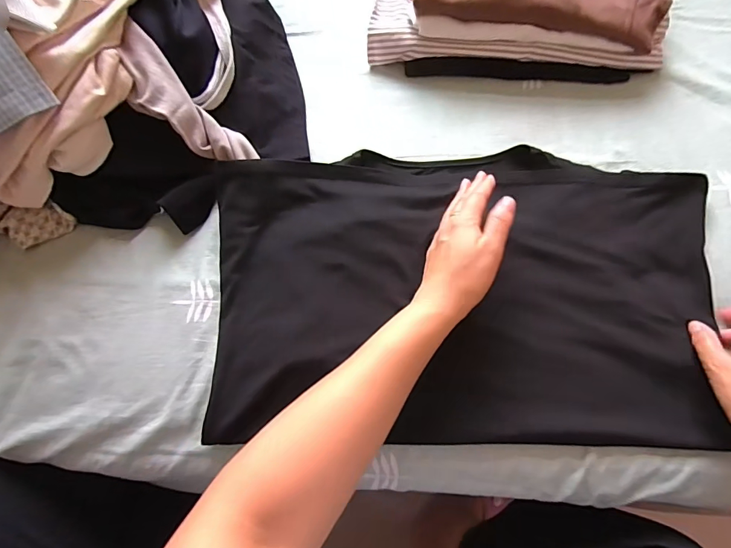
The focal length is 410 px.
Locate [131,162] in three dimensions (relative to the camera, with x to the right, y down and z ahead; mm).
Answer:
(-251, -119, 440)

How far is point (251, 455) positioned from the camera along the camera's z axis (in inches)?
10.34

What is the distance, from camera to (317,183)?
0.45m

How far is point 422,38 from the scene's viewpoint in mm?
492

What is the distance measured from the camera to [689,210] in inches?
16.65

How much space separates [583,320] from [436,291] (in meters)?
0.16

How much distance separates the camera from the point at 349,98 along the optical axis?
51.3 cm

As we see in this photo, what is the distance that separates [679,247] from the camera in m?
0.41

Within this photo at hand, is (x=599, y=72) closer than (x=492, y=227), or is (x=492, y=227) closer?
(x=492, y=227)

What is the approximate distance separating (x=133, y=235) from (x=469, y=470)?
424 millimetres

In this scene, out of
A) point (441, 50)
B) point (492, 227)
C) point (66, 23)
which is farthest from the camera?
point (441, 50)

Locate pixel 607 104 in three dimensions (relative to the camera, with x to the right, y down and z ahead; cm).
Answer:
(29.5, -20.6, 49.9)

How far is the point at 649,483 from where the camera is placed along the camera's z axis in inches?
14.40

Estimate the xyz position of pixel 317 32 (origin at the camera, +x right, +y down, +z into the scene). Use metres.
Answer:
(-0.066, -0.329, 0.560)

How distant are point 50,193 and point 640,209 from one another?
61.9 cm

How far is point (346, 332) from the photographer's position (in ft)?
1.31

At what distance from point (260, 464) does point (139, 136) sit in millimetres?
362

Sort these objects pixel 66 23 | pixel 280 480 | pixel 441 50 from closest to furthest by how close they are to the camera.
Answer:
pixel 280 480
pixel 66 23
pixel 441 50

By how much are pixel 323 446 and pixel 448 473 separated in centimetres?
15.6

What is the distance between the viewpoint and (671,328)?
386 millimetres

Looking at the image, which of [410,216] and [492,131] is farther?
[492,131]

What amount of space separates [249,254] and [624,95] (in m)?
0.49

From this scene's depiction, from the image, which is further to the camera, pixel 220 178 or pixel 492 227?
pixel 220 178
